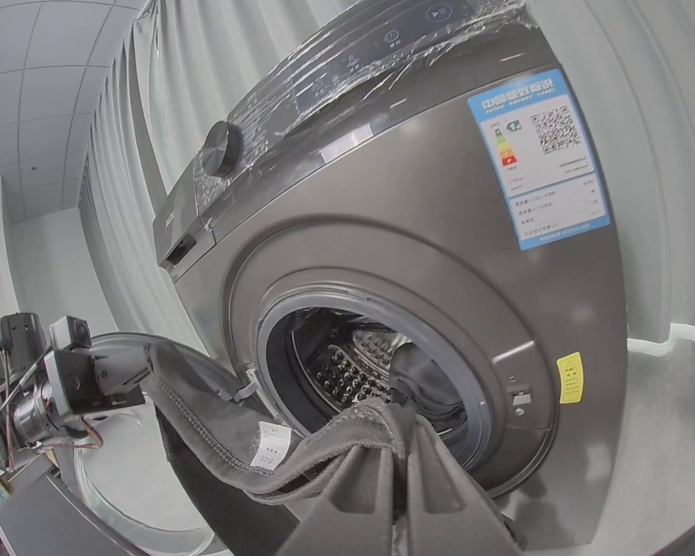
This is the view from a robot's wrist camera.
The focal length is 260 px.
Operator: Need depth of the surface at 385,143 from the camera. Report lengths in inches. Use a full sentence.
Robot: The surface at 385,143 has a depth from the camera of 6.7 inches.
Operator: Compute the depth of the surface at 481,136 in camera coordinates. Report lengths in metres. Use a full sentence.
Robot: Measured from the camera, the surface at 481,136 is 0.137 metres away.
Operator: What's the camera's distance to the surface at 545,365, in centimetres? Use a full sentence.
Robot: Looking through the camera, the surface at 545,365 is about 16.2 centimetres away.
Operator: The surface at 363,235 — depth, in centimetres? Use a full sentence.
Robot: The surface at 363,235 sits 21.0 centimetres from the camera.
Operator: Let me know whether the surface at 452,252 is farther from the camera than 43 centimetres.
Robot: No
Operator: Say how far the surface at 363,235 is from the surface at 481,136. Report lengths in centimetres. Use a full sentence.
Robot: The real-world distance between the surface at 363,235 and the surface at 481,136 is approximately 11.8 centimetres.
